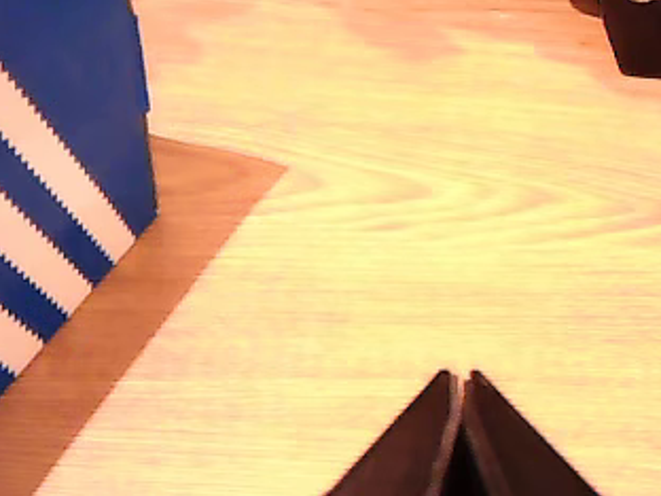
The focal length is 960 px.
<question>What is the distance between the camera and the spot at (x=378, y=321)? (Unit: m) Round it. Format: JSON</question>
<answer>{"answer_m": 0.31}</answer>
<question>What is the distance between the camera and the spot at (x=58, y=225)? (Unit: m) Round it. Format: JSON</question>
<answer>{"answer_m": 0.29}</answer>
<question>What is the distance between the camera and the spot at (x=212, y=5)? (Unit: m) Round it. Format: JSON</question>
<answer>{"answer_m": 0.47}</answer>
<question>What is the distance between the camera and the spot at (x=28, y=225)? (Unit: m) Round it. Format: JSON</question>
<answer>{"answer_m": 0.28}</answer>
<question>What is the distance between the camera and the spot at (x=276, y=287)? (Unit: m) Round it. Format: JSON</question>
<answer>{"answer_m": 0.32}</answer>
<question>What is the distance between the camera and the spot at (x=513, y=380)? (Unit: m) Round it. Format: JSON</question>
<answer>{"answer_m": 0.29}</answer>
